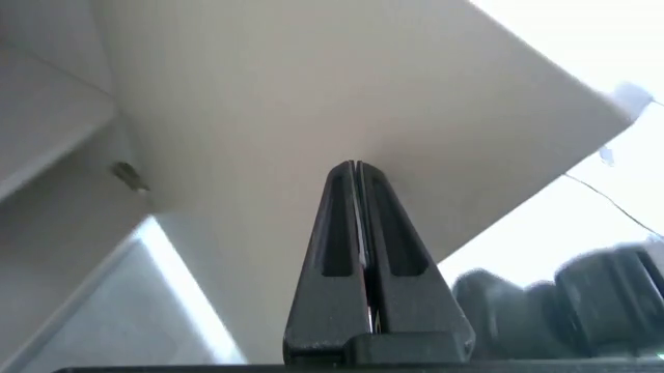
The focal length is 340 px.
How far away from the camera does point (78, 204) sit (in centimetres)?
60.7

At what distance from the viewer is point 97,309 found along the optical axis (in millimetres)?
647

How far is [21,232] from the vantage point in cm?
56.0

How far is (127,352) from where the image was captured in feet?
2.124

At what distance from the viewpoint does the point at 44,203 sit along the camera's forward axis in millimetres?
594

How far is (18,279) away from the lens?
53.2cm

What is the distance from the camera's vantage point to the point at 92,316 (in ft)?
2.101

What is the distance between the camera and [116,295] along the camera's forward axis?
673 millimetres
